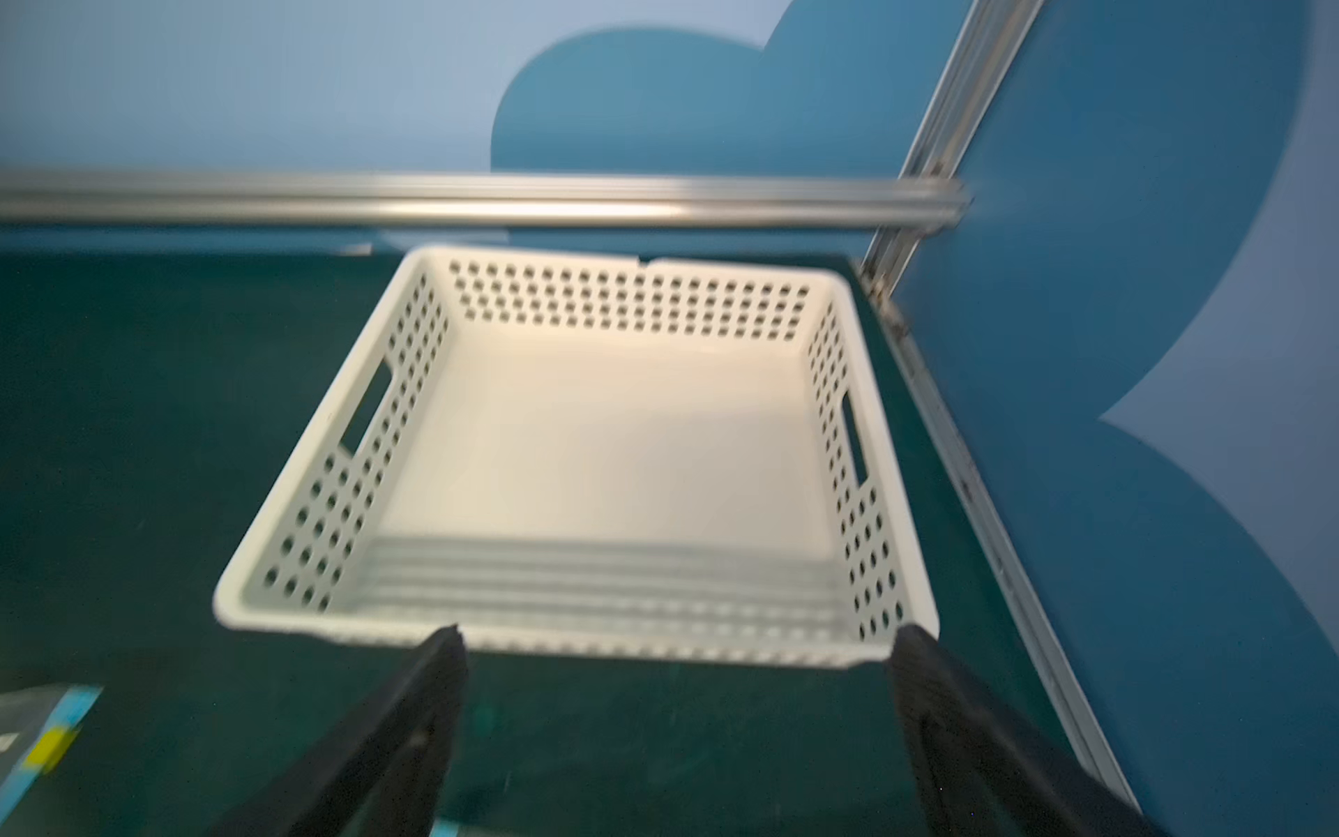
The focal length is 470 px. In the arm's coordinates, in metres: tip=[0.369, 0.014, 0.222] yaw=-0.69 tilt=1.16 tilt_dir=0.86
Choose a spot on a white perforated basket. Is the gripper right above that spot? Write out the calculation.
White perforated basket: pixel (607, 478)
Spot straight below the gripper: (651, 757)
Error right in the image ≈ -0.038 m
Error up in the image ≈ 0.156 m
Image right, in the arm's axes = (cos(yaw), sin(yaw)) = (cos(-0.69), sin(-0.69)) = (0.771, -0.637)
Image up, in the arm's axes = (-sin(yaw), cos(yaw)) = (0.637, 0.771)
Move = error right × image right + error up × image up = -0.038 × (0.771, -0.637) + 0.156 × (0.637, 0.771) = (0.070, 0.144) m
Target = tip + move = (0.369, 0.014) + (0.070, 0.144) = (0.439, 0.158) m
Distance to move = √(0.070² + 0.144²) = 0.160 m
Lined up (within 0.02 m)? 0.160 ≥ 0.02, so no
